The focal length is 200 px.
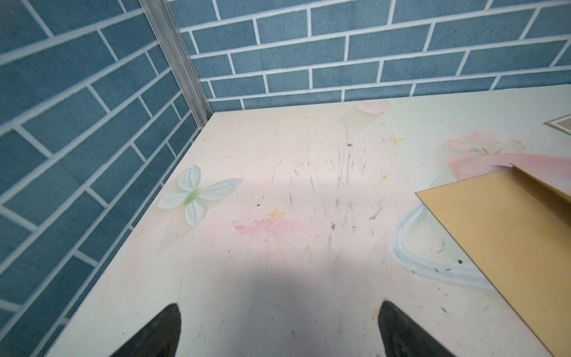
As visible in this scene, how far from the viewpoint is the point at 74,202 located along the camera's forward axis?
0.802ft

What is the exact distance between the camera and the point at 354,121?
12.98 inches

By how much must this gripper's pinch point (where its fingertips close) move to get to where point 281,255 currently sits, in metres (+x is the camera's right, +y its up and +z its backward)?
(0.004, -0.006, -0.108)

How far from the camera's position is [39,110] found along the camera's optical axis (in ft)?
0.702

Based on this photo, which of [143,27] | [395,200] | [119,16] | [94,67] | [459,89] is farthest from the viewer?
[459,89]

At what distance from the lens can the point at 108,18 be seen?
11.08 inches

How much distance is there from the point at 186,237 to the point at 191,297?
68 mm

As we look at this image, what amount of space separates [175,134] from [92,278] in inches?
10.32

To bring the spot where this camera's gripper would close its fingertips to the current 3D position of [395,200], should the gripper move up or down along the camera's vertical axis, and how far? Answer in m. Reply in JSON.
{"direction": "up", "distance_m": 0.045}

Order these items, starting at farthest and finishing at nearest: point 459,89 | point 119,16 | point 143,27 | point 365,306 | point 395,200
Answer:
1. point 459,89
2. point 143,27
3. point 119,16
4. point 395,200
5. point 365,306

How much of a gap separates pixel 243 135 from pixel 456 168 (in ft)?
1.010

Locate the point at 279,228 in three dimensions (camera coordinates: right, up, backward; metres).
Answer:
(0.002, -0.035, -0.223)

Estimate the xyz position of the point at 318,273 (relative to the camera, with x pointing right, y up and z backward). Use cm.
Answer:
(3.7, -6.8, -18.6)

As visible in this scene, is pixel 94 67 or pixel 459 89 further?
pixel 459 89

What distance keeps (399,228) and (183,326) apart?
21.9 centimetres

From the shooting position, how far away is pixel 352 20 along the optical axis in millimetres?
323

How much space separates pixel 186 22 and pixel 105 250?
1.257 ft

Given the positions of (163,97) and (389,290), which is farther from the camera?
(163,97)

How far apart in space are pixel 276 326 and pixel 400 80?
42.9 centimetres

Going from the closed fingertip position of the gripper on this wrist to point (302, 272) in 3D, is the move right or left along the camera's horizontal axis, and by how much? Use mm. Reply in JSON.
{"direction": "right", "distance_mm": 24}

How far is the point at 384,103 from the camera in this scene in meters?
0.349

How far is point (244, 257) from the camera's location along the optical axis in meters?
0.208

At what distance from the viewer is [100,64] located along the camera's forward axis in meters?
0.271

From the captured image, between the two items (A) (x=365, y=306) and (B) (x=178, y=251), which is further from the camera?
(B) (x=178, y=251)

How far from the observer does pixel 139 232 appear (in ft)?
0.832

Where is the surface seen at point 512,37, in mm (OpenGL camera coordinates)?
(354, 223, -304)

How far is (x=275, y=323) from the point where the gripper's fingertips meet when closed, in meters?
0.086
